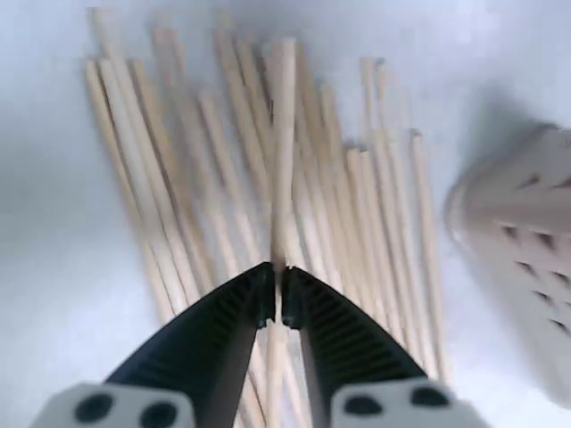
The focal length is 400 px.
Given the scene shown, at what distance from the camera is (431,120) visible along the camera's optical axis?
167 mm

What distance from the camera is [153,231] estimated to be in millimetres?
146

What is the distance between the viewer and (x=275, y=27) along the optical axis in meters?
0.146

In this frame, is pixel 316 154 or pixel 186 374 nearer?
pixel 186 374

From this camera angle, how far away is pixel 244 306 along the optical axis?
11.1cm

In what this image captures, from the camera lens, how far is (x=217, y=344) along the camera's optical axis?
0.094 metres

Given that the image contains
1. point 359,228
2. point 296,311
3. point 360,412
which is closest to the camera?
point 360,412

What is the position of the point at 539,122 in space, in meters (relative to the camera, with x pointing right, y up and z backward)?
(0.109, 0.041, -0.180)

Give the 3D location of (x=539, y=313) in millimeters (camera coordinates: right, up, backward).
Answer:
(103, -41, -169)

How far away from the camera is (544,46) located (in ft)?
0.574

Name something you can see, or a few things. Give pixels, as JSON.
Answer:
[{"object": "single chopstick", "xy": [284, 134]}]

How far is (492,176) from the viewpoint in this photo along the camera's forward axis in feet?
0.562

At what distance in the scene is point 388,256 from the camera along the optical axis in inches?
6.79

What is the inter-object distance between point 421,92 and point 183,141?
96mm

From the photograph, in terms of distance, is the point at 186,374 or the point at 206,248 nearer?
the point at 186,374

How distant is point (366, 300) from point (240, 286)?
71 millimetres

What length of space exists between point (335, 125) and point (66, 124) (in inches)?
3.73

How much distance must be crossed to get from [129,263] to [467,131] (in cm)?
14.6
